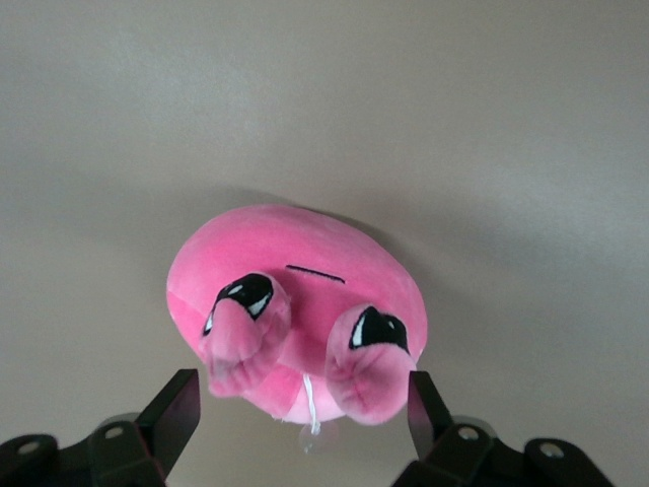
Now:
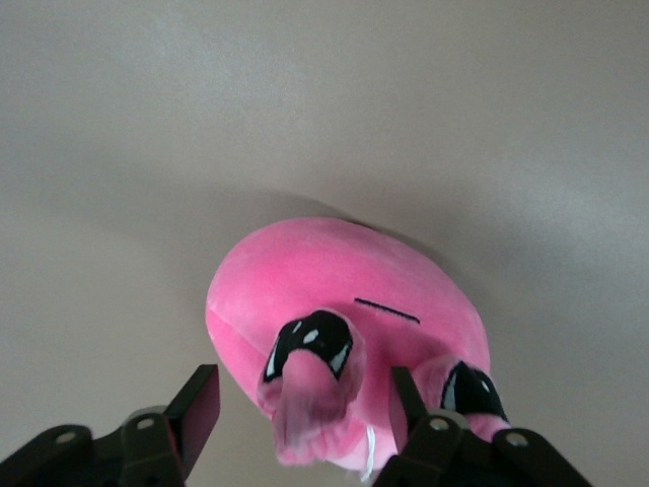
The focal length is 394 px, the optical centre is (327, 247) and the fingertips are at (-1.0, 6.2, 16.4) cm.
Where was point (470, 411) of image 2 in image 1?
[372, 342]
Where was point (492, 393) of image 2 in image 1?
[397, 330]
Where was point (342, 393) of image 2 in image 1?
[259, 332]
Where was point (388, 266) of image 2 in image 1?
[318, 237]
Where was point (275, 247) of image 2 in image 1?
[220, 229]
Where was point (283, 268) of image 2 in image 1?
[226, 245]
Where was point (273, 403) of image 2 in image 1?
[207, 348]
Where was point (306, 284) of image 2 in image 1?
[245, 256]
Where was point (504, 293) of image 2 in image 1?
[446, 265]
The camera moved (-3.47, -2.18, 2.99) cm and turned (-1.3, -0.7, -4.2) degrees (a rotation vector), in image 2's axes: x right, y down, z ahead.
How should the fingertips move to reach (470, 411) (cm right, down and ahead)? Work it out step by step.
Match in image 1: (372, 342)
Lens distortion: small
With the camera's turn undone = (372, 342) rotated by (1.3, 0.7, 4.2) degrees = (370, 336)
Parallax in x = 370 - 470 = -100 px
Pixels from centre = 370 - 327 = 43 px
Depth = (focal length * move right - pixels from centre * move ahead) / parallax = (394 * (-3.47) - 43 * 2.99) / (-100) = (-1367.18 - 128.57) / (-100) = -1495.75 / (-100) = 15.0 cm
Right of the camera = (x - centre x) * depth / focal length = (470 - 327) * 15.0 / 394 = 5.4 cm
Down from the camera = (y - centre y) * depth / focal length = (411 - 247) * 15.0 / 394 = 6.2 cm
Offset = (right, down, depth) - fingertips = (5.4, 6.2, 15.0) - (-1.0, 6.2, 16.4) = (6.4, 0.0, -1.4) cm
Is that point where the fingertips would close? no
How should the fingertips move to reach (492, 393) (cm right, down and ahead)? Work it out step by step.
Match in image 1: (397, 330)
Lens distortion: small
With the camera's turn undone = (397, 330) rotated by (1.3, 0.7, 4.2) degrees = (396, 326)
Parallax in x = 396 - 492 = -96 px
Pixels from centre = 396 - 327 = 69 px
Depth = (focal length * move right - pixels from centre * move ahead) / parallax = (394 * (-3.47) - 69 * 2.99) / (-96) = (-1367.18 - 206.31) / (-96) = -1573.49 / (-96) = 16.4 cm
Right of the camera = (x - centre x) * depth / focal length = (492 - 327) * 16.4 / 394 = 6.9 cm
Down from the camera = (y - centre y) * depth / focal length = (393 - 247) * 16.4 / 394 = 6.1 cm
Offset = (right, down, depth) - fingertips = (6.9, 6.1, 16.4) - (-1.0, 6.2, 16.4) = (7.9, -0.1, 0.0) cm
Is that point where the fingertips would close? no
